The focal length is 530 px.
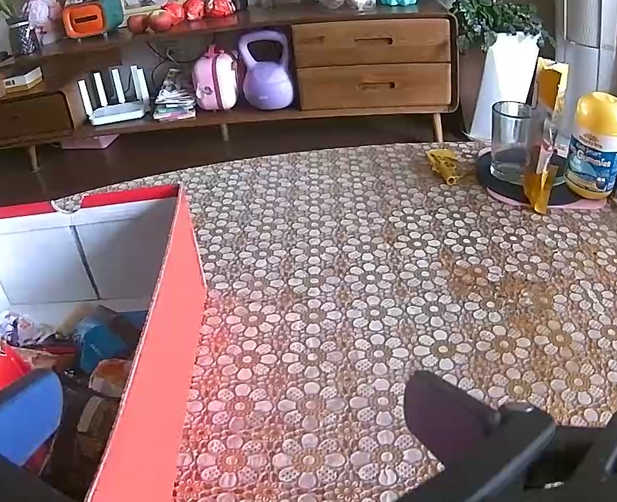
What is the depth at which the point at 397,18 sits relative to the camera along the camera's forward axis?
1483 mm

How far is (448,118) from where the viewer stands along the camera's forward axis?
1.70m

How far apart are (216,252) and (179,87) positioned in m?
1.40

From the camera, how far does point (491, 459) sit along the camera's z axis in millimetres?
74

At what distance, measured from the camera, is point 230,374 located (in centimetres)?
37.5

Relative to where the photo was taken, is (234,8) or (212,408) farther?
(234,8)

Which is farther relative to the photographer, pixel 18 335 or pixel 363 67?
pixel 363 67

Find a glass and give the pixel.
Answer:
(510, 140)

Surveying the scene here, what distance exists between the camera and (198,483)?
300 mm

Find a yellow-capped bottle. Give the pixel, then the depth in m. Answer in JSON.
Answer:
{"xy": [599, 147], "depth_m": 0.486}

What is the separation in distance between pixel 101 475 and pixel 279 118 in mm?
1609

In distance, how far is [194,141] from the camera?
1901 millimetres

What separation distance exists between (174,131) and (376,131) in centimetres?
78.2

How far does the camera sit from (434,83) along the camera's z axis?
159.3cm

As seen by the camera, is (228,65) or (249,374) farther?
(228,65)

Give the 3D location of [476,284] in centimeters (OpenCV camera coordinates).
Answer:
(14.4, 2.8, 43.7)

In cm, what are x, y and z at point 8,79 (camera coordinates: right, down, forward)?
(-110.2, -65.3, 169.3)

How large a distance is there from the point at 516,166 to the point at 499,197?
44 mm

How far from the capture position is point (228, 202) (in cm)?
58.5
